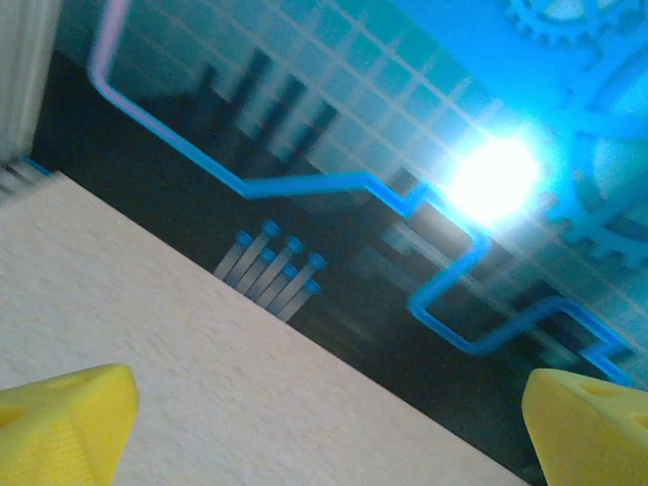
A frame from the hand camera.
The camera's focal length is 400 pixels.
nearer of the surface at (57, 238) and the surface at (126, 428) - The surface at (126, 428).
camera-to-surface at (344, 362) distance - 23.7 inches.
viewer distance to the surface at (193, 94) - 17.1 inches.
